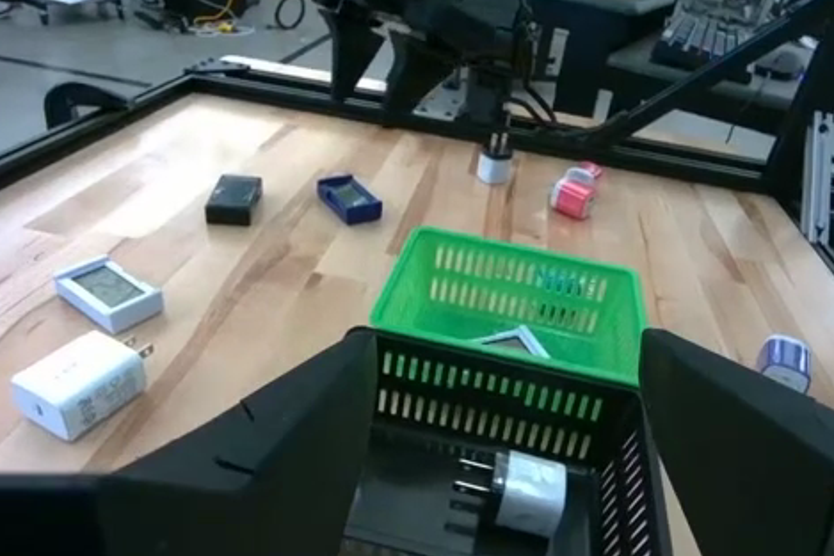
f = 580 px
Camera distance of the small white clock located at (x=111, y=297) in centimeters? approximately 35.1 cm
Is the gripper currently to the right of the small white clock located at (x=111, y=297), so that it must move left? Reply YES or NO. YES
Do we move right or left to line up with the white charger located at (x=84, y=381)? left
In this camera frame, is the white charger located at (x=84, y=381) above or below where the gripper is pointing, i.e. should it move up or down? down
